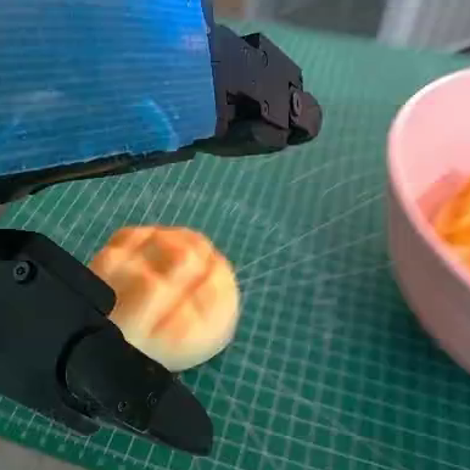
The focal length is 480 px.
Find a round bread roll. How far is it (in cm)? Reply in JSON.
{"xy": [175, 312], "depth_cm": 21.2}
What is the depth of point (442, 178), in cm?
26.3
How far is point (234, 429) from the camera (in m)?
0.22
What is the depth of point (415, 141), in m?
0.24
